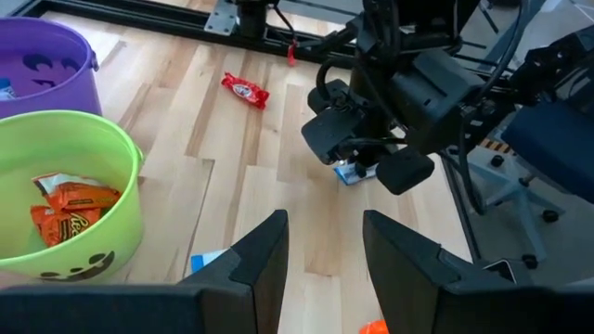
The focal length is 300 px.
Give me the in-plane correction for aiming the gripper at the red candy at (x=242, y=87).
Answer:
10.5 cm left and 1.4 cm up
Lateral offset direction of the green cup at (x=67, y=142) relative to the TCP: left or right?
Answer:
Left
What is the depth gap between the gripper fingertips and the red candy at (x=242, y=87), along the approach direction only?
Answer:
Around 41.4 cm
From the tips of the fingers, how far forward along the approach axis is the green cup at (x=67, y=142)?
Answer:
Around 19.3 cm
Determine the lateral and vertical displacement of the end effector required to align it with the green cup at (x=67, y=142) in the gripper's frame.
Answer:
24.4 cm left and 2.1 cm down
